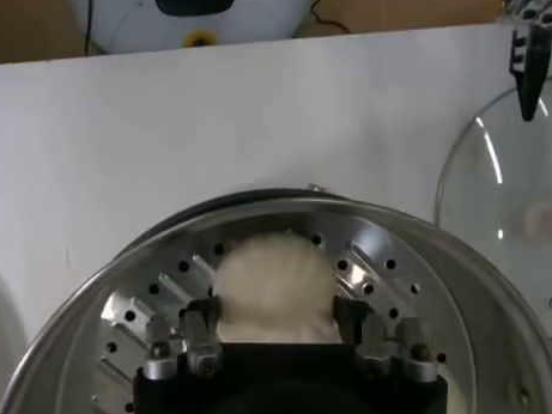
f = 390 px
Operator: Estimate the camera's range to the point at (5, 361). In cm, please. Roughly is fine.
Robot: Around 36cm
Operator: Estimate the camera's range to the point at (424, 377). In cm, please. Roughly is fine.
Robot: Around 15cm
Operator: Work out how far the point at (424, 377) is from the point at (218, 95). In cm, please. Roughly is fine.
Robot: Around 31cm
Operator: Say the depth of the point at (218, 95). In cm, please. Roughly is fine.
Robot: Around 38cm
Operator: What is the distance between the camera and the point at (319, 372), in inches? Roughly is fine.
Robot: Around 6in
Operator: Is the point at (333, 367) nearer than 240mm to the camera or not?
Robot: Yes
